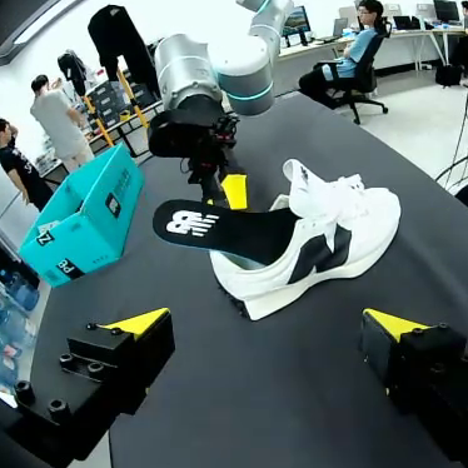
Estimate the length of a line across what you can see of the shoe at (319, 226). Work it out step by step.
Actual size ~ 24.3 cm
Edges: (247, 312), (359, 179)
Size in the image = sqrt((359 - 247)**2 + (312 - 179)**2) = 174 px
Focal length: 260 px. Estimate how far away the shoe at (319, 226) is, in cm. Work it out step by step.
Distance from the camera = focal length * actual size / size in the image = 260 * 24.3 / 174 = 36.3 cm
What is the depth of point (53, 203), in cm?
65.4
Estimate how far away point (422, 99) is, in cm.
243.4
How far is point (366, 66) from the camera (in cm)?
194.8
